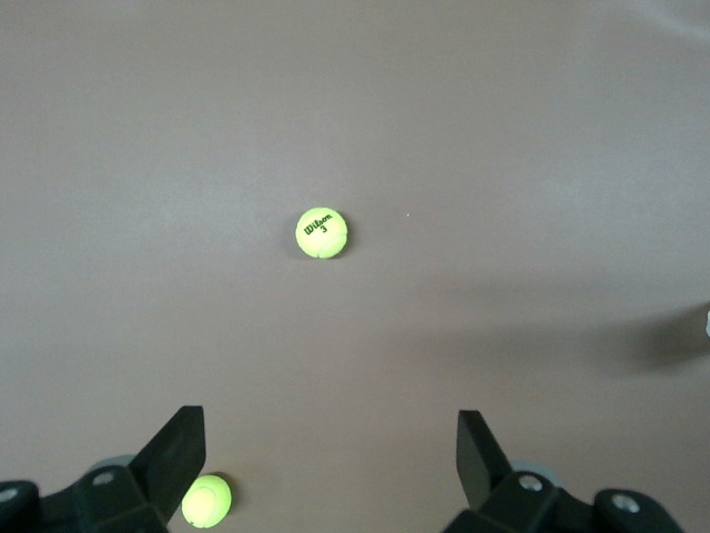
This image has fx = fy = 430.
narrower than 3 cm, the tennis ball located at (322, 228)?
No
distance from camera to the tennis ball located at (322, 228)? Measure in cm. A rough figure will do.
The camera is 56 cm from the tennis ball located at (322, 228).
